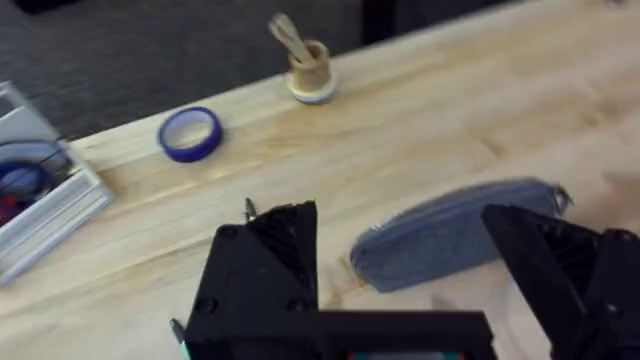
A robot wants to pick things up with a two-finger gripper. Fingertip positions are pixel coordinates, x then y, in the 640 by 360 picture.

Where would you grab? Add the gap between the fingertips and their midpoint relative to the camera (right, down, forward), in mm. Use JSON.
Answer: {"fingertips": [[158, 155], [178, 145]], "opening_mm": 34, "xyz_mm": [-235, -53, 578]}

